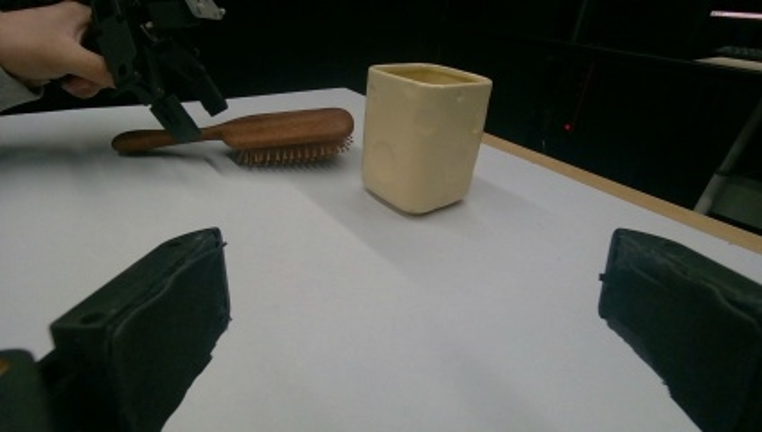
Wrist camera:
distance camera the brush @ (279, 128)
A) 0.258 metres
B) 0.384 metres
B
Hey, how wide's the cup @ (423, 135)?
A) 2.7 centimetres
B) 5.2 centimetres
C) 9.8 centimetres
C
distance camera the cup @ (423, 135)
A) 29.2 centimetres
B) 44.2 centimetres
A
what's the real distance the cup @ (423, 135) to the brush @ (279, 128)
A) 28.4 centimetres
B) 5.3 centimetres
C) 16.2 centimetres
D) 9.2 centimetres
C
